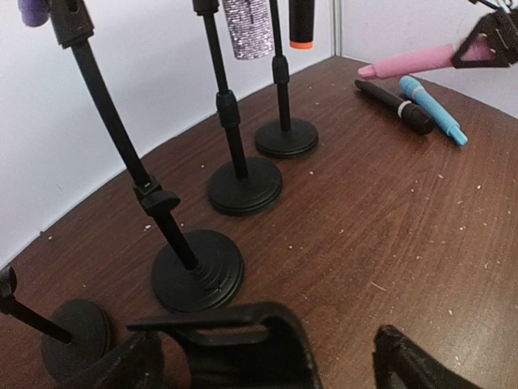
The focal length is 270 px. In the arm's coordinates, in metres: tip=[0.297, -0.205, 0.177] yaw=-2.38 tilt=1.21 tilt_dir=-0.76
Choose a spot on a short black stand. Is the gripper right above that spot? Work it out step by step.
Short black stand: pixel (245, 185)
Where the gripper would land: (292, 388)
Gap right in the image ≈ -0.052 m
Gap up in the image ≈ 0.250 m
Image right, in the arm's axes = (cos(yaw), sin(yaw)) = (cos(-2.38), sin(-2.38)) = (-0.724, -0.690)
Image up, in the arm's axes = (-sin(yaw), cos(yaw)) = (0.690, -0.724)
Move = gap right × image right + gap up × image up = -0.052 × (-0.724, -0.690) + 0.250 × (0.690, -0.724) = (0.210, -0.145) m
Goal = tip + move = (0.297, -0.205) + (0.210, -0.145) = (0.507, -0.350) m
Length of the move = √(0.210² + (-0.145)²) = 0.255 m
Lined up (within 0.02 m)? 0.255 ≥ 0.02, so no
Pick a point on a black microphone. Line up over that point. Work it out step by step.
Black microphone: pixel (297, 38)
Where the gripper would land: (292, 388)
Gap right in the image ≈ 0.040 m
Gap up in the image ≈ 0.343 m
Image right, in the arm's axes = (cos(yaw), sin(yaw)) = (cos(-2.38), sin(-2.38)) = (-0.724, -0.690)
Image up, in the arm's axes = (-sin(yaw), cos(yaw)) = (0.690, -0.724)
Move = gap right × image right + gap up × image up = 0.040 × (-0.724, -0.690) + 0.343 × (0.690, -0.724) = (0.208, -0.276) m
Goal = tip + move = (0.297, -0.205) + (0.208, -0.276) = (0.505, -0.481) m
Length of the move = √(0.208² + (-0.276)²) = 0.346 m
Lined up already (within 0.02 m)? 0.346 ≥ 0.02, so no
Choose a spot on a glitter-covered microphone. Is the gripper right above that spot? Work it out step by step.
Glitter-covered microphone: pixel (248, 23)
Where the gripper would land: (292, 388)
Gap right in the image ≈ -0.009 m
Gap up in the image ≈ 0.220 m
Image right, in the arm's axes = (cos(yaw), sin(yaw)) = (cos(-2.38), sin(-2.38)) = (-0.724, -0.690)
Image up, in the arm's axes = (-sin(yaw), cos(yaw)) = (0.690, -0.724)
Move = gap right × image right + gap up × image up = -0.009 × (-0.724, -0.690) + 0.220 × (0.690, -0.724) = (0.158, -0.153) m
Goal = tip + move = (0.297, -0.205) + (0.158, -0.153) = (0.455, -0.358) m
Length of the move = √(0.158² + (-0.153)²) = 0.220 m
Lined up (within 0.02 m)? 0.220 ≥ 0.02, so no
